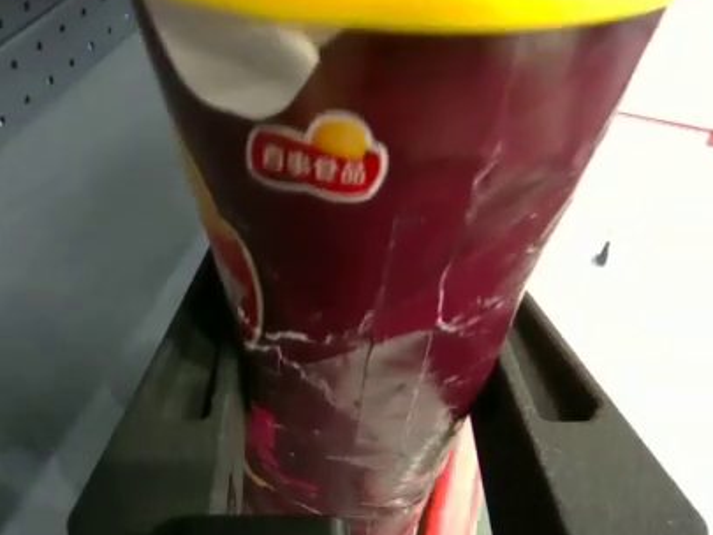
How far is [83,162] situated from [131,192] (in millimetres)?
44

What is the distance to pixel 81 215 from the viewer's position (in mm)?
301

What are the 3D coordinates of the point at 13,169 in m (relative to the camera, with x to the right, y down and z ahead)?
(-0.200, -0.057, 0.322)

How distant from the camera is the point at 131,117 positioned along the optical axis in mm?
363

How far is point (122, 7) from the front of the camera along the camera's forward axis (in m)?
0.434

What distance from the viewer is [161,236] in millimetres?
294

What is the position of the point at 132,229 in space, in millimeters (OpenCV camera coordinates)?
(-118, -19, 296)

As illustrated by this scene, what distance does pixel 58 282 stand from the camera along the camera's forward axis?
0.886 feet

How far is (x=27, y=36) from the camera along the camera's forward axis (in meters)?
0.352

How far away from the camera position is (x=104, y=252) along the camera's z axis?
0.932 feet

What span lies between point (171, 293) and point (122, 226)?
56 mm

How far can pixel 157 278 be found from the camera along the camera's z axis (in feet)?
0.903

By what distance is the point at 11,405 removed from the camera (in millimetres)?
227

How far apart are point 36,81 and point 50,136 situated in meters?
0.050

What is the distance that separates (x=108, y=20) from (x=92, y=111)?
10.3 cm

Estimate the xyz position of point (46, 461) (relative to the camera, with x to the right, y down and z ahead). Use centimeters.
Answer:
(-12.0, 7.6, 21.4)

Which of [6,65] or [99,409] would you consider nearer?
[99,409]

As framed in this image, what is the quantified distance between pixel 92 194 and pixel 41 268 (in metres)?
0.056
